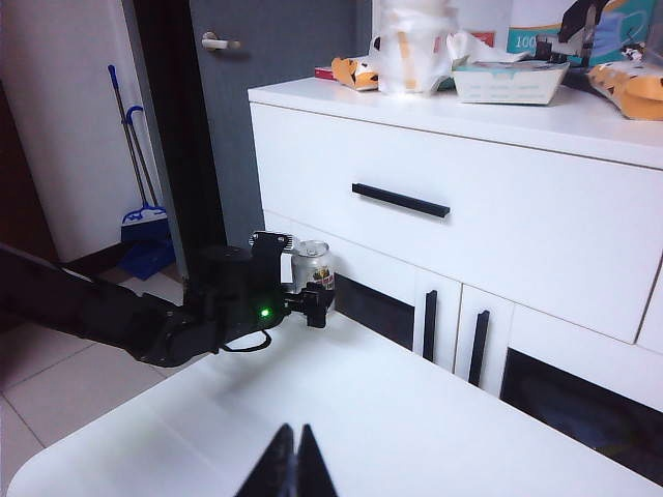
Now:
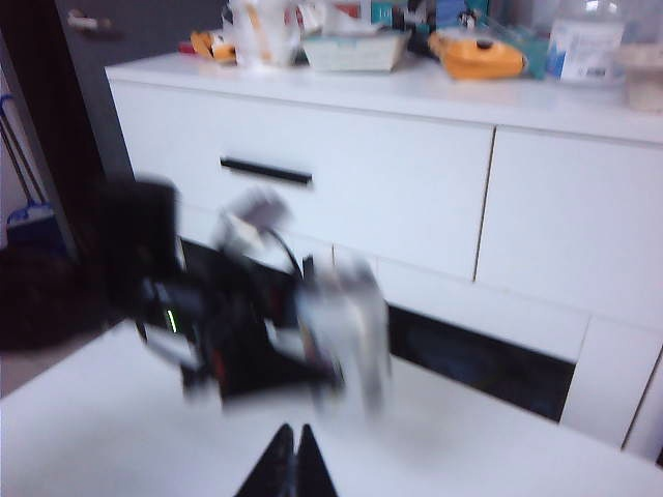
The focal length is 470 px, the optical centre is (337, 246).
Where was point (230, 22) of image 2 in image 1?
[377, 49]
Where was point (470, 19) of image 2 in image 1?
[637, 53]
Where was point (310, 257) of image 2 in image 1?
[434, 291]
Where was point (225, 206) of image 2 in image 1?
[349, 231]
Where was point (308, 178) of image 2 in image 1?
[445, 212]
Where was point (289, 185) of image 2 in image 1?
[423, 217]
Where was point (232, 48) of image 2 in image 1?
[375, 75]
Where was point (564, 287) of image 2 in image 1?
out of view
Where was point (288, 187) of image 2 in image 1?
[421, 219]
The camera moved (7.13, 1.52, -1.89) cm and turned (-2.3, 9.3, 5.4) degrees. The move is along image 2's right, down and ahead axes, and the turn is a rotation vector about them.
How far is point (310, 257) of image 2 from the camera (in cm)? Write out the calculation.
In image 1: (434, 291)
Lens distortion: small
Corrected for the turn = (434, 291) rotated by (2.3, -9.3, -5.4) degrees = (359, 266)
Shift in x = 359 − 310 = 49 px
Pixels from centre = 359 − 337 = 22 px
Depth = (focal length × move right − pixels from centre × move ahead) ÷ shift = (470 × 7.13 − 22 × (-1.89)) ÷ 49 = (3351.1 − (-41.58)) ÷ 49 = 3392.68 ÷ 49 = 69.2 cm
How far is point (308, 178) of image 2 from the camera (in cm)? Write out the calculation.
In image 1: (445, 212)
Lens distortion: small
Corrected for the turn = (445, 212) rotated by (2.3, -9.3, -5.4) degrees = (363, 188)
Shift in x = 363 − 308 = 55 px
Pixels from centre = 363 − 337 = 26 px
Depth = (focal length × move right − pixels from centre × move ahead) ÷ shift = (470 × 7.13 − 26 × (-1.89)) ÷ 55 = (3351.1 − (-49.14)) ÷ 55 = 3400.24 ÷ 55 = 61.8 cm
